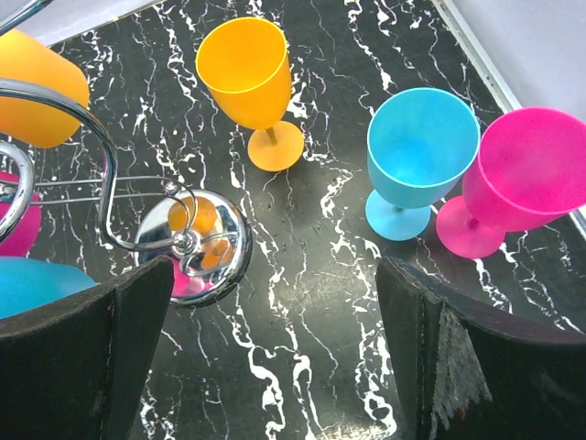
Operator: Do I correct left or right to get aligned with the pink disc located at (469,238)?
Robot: right
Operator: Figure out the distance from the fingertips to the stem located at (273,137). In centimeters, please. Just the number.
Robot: 32.6
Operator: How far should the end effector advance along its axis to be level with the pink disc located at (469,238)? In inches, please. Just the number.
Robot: 6.0
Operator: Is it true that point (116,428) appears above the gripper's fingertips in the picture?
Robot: no
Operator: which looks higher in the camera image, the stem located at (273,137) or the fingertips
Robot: the stem located at (273,137)
